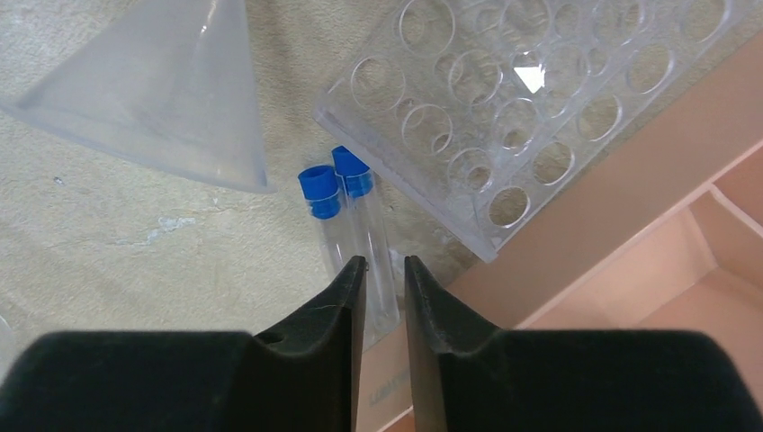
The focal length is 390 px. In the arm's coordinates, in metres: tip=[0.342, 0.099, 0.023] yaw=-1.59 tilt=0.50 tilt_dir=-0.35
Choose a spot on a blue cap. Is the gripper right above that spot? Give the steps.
Blue cap: at (318, 184)
Going straight down, the gripper lands at: (379, 245)
Gap right in the picture ≈ -0.022 m
Gap up in the picture ≈ 0.031 m
Picture right, in the arm's axes = (cos(yaw), sin(yaw)) = (cos(-1.59), sin(-1.59)) = (-0.019, -1.000)
Picture up, in the arm's axes = (-sin(yaw), cos(yaw)) = (1.000, -0.019)
Move = gap right * picture right + gap up * picture up = -0.022 * (-0.019, -1.000) + 0.031 * (1.000, -0.019) = (0.031, 0.021) m
Target = tip + move = (0.342, 0.099) + (0.031, 0.021) = (0.373, 0.120) m
Length of the move = sqrt(0.031^2 + 0.021^2) = 0.037 m
Lined up (within 0.02 m)? 0.037 >= 0.02, so no
